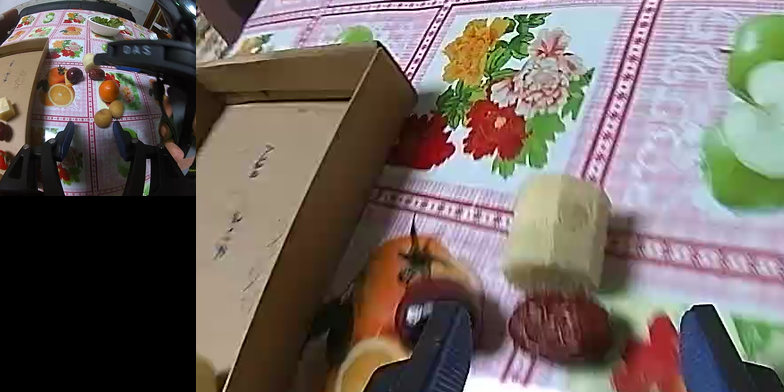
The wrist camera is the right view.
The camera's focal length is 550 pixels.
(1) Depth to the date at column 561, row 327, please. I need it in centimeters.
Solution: 15.7 cm.
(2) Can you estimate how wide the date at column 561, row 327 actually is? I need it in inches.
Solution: 0.9 in.
